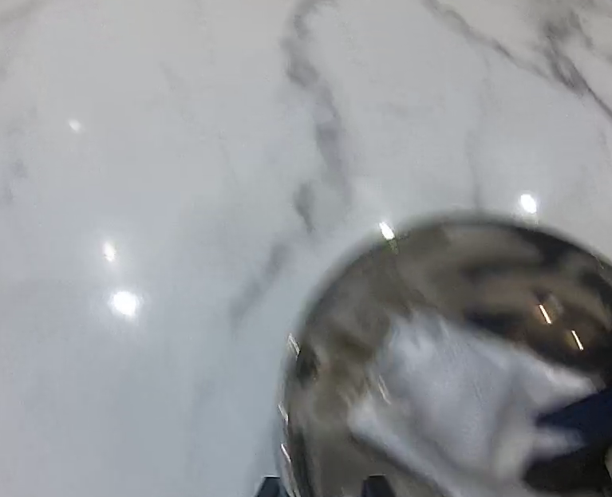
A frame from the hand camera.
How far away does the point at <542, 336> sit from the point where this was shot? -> 19.4 centimetres
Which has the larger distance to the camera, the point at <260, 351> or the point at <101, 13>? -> The point at <101, 13>
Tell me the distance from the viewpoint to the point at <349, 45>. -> 32.5 centimetres
